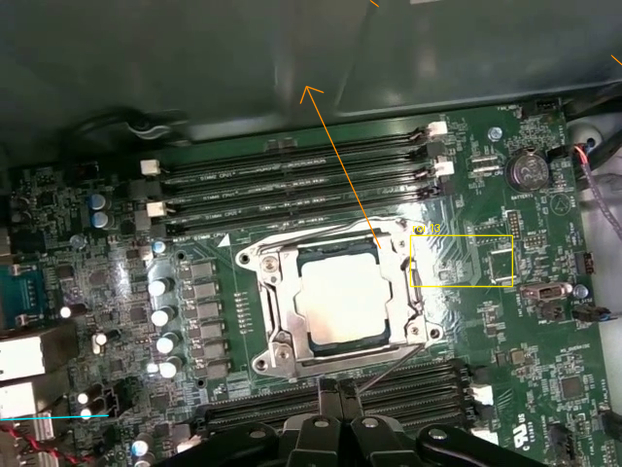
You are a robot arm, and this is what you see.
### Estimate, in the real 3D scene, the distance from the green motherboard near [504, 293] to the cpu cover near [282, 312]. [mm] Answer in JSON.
{"answer_mm": 123}

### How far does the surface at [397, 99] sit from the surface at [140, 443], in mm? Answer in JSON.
{"answer_mm": 212}

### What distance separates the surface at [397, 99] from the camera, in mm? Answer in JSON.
{"answer_mm": 190}

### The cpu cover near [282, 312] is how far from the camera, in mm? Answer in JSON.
{"answer_mm": 196}

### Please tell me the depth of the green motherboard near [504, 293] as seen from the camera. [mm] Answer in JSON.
{"answer_mm": 211}

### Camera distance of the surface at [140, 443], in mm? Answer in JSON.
{"answer_mm": 187}

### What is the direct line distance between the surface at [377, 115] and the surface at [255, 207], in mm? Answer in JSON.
{"answer_mm": 82}

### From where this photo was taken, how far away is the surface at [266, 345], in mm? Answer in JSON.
{"answer_mm": 200}

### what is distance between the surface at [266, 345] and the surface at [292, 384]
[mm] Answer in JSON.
{"answer_mm": 24}

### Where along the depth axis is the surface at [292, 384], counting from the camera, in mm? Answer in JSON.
{"answer_mm": 200}

